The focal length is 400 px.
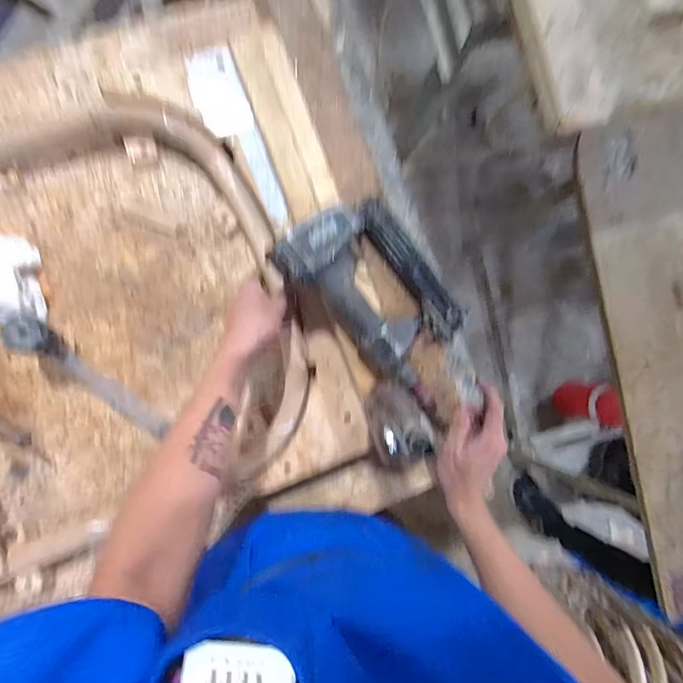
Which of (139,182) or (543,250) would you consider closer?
(139,182)

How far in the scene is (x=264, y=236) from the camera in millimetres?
563

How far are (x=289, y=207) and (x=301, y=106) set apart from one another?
0.132m

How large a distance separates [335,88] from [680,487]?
976 millimetres

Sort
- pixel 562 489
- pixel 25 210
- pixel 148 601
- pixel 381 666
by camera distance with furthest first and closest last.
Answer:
1. pixel 562 489
2. pixel 25 210
3. pixel 148 601
4. pixel 381 666

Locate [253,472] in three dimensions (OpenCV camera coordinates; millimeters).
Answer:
(-122, 180, 554)

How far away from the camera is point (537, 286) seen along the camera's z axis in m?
1.643

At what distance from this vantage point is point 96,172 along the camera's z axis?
0.568m

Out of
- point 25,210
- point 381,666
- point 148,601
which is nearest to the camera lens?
point 381,666

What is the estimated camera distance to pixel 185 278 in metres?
0.586

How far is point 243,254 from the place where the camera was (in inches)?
23.46

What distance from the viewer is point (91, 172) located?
567mm

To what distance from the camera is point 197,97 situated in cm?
54.7

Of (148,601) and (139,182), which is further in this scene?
(139,182)

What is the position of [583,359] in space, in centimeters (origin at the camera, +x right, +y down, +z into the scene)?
(92.9, 6.9, 154.2)

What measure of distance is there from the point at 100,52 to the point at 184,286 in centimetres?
35.2

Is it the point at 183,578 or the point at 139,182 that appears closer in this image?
the point at 183,578

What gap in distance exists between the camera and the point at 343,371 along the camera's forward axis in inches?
22.38

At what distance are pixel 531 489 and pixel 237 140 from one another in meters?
1.475

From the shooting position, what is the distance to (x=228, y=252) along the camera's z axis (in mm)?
592

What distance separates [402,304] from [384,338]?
3.24 inches

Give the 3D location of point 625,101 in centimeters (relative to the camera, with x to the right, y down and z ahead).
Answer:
(40.9, -34.6, 57.9)

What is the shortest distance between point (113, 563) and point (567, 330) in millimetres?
1654
